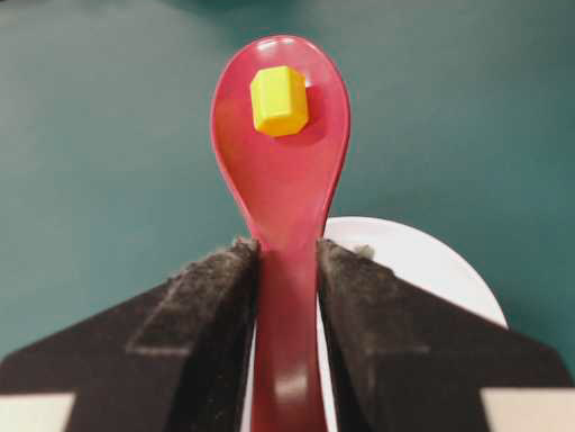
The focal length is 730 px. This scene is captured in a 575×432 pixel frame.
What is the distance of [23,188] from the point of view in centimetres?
51.3

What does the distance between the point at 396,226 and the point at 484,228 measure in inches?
3.44

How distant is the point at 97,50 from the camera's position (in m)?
0.578

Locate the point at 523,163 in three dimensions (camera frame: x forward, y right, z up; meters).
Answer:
(0.445, 0.145, 0.032)

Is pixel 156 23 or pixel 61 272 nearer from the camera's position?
pixel 61 272

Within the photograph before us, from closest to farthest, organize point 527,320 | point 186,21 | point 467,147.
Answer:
point 527,320 < point 467,147 < point 186,21

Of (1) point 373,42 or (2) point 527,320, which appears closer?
(2) point 527,320

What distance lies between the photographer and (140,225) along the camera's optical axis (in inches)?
18.69

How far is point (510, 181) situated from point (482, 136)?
0.038 m

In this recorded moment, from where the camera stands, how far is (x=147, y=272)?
0.453 metres

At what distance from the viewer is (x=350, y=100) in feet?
1.637

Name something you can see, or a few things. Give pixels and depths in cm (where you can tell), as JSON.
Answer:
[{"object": "bowl", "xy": [430, 266], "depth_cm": 36.3}, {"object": "block", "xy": [280, 101]}, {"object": "spoon", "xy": [280, 158]}]

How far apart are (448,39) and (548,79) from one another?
0.076 meters

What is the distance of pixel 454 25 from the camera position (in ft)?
1.703

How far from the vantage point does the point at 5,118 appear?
1.823 feet

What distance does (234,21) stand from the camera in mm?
565

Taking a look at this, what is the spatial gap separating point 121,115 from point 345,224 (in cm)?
23.5

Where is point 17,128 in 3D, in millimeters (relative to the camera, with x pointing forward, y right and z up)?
(548, -201, 65)
